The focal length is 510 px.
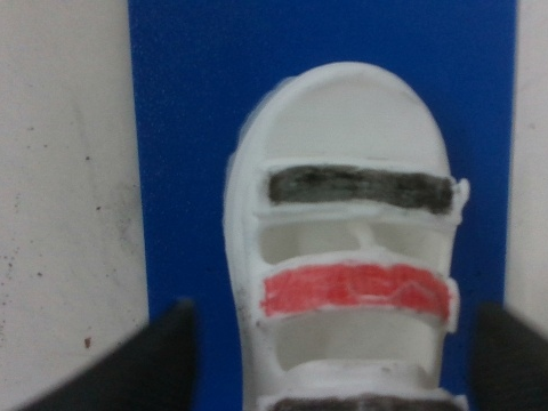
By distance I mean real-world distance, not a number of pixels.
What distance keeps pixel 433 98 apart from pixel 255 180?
0.056m

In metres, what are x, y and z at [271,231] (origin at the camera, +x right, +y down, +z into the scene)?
(-0.001, 0.006, 0.114)

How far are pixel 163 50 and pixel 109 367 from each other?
80 mm

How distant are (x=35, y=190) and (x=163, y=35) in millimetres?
52

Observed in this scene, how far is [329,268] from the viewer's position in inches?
4.10

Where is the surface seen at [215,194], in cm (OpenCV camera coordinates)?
(-1.5, -0.3, 13.6)

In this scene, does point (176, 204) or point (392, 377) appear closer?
point (392, 377)

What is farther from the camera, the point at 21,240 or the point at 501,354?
the point at 21,240

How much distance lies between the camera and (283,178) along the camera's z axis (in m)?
0.109

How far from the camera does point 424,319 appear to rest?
10.7cm

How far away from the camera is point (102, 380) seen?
0.085 metres

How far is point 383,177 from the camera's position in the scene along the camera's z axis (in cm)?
11.0

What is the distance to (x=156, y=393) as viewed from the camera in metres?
0.096

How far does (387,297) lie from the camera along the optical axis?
104 millimetres

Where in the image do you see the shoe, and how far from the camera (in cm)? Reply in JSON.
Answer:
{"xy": [339, 126], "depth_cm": 11.9}

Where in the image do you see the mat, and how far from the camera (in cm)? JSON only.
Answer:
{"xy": [179, 136], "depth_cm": 13.5}

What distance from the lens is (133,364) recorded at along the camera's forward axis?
9.0 cm

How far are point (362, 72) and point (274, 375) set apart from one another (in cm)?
7.2
